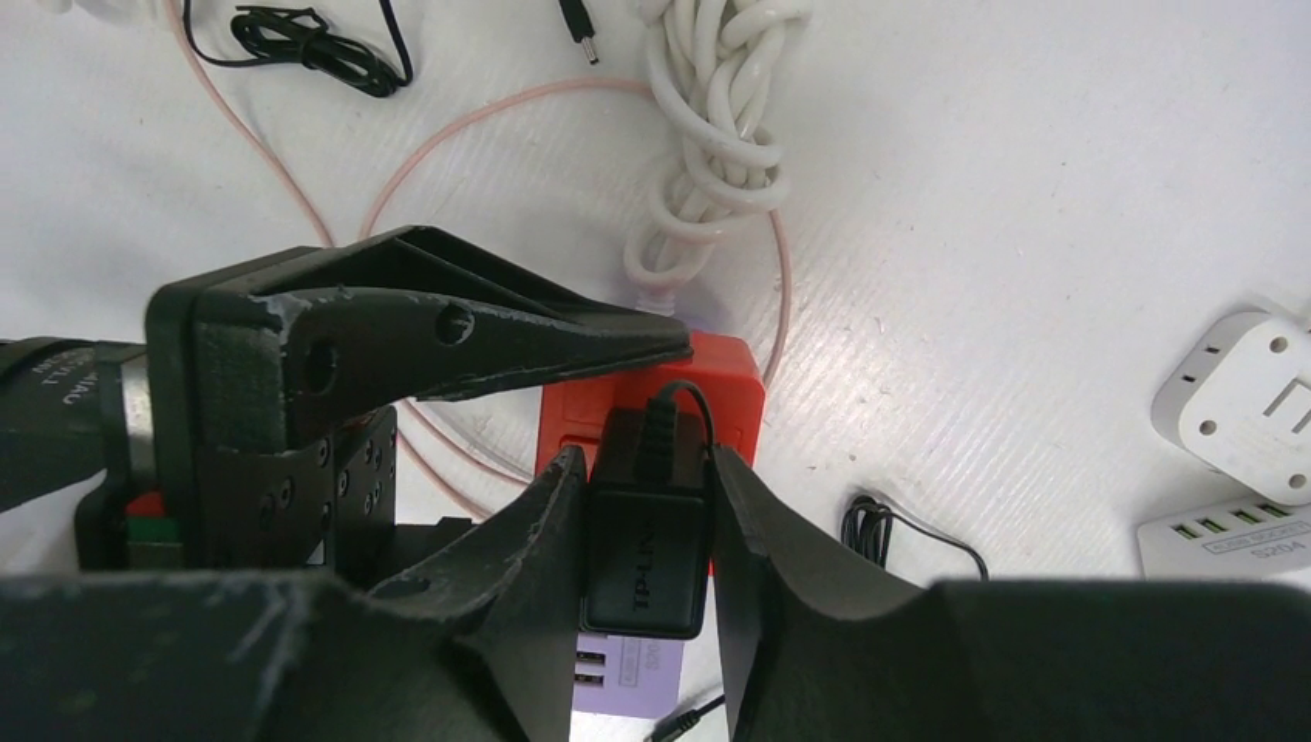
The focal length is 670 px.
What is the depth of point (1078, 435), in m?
0.262
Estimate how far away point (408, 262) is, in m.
0.147
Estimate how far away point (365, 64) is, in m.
0.239
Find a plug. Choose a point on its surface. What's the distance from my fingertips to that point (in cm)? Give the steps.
Where the fingertips would meet: at (646, 451), depth: about 14.9 cm
Plug: at (1231, 408), depth: about 24.0 cm
Forward = object depth - fingertip depth = 24.0 - 14.9 = 9.1 cm
Right of the fingertips: about 21.2 cm
Down from the fingertips: about -0.4 cm
Total distance = sqrt(forward^2 + right^2 + down^2) = sqrt(9.1^2 + 21.2^2 + (-0.4)^2) = 23.1 cm
